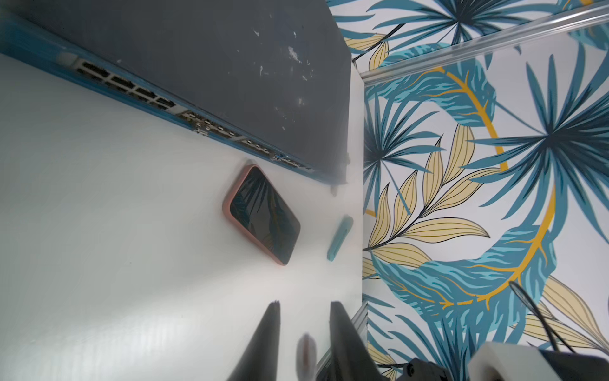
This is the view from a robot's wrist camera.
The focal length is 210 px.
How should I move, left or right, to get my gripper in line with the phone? left
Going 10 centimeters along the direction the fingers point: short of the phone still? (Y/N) Y
